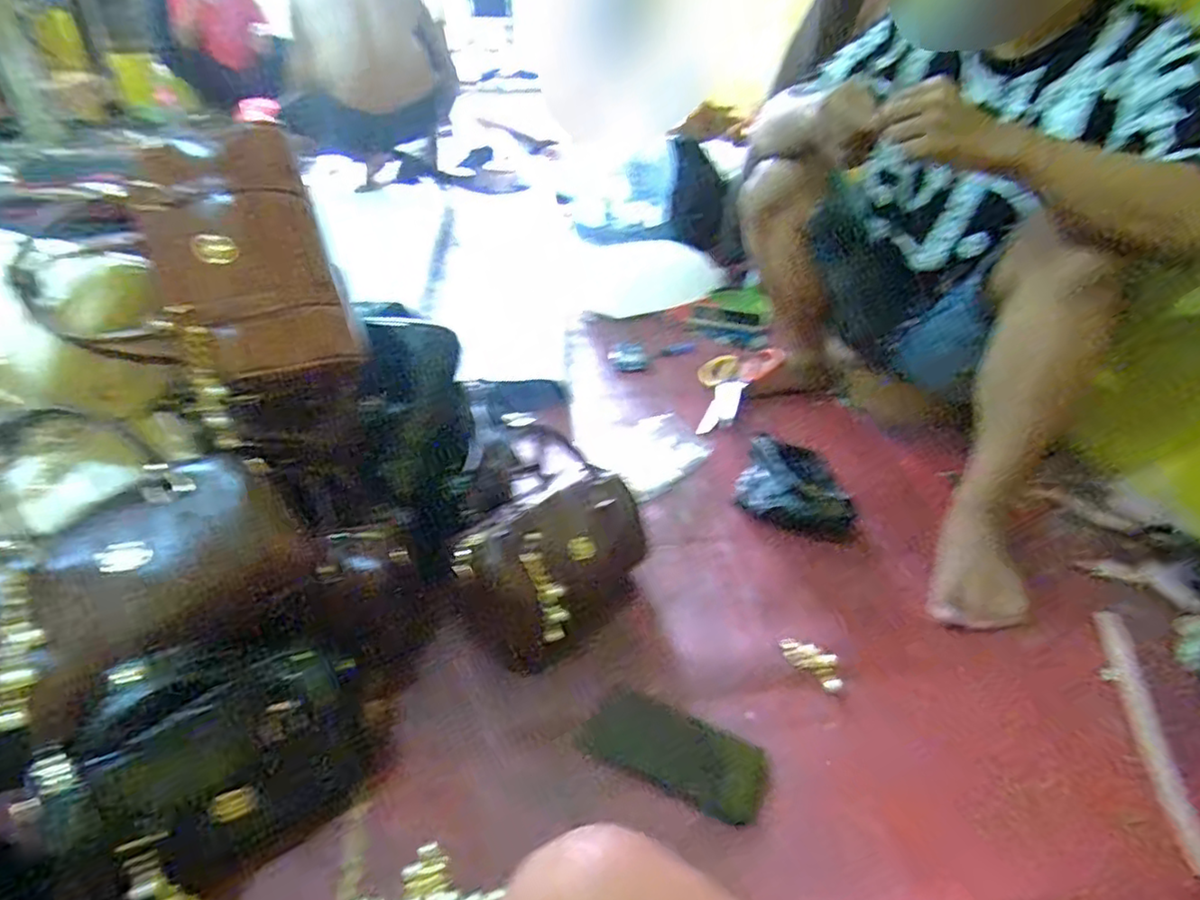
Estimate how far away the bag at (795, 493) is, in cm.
92.1
